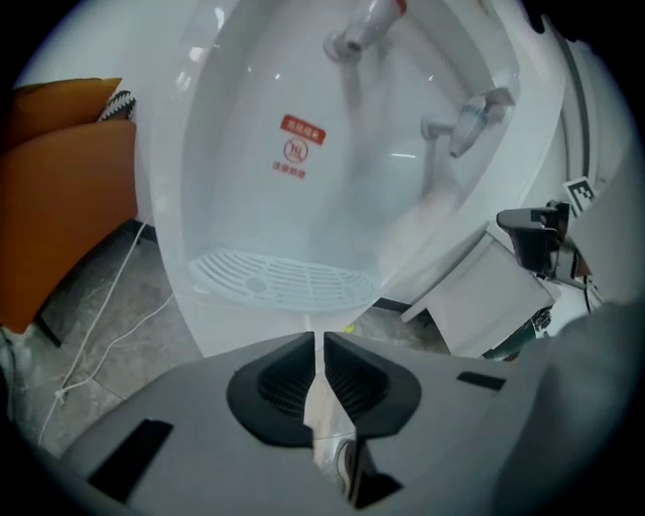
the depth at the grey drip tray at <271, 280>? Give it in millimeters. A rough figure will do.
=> 143
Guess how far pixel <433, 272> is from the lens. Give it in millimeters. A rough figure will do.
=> 755
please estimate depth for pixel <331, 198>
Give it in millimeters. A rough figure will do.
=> 136
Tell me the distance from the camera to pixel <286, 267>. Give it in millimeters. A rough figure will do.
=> 163
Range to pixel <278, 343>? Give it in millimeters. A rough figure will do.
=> 84
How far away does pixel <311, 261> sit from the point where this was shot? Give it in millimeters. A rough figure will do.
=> 182
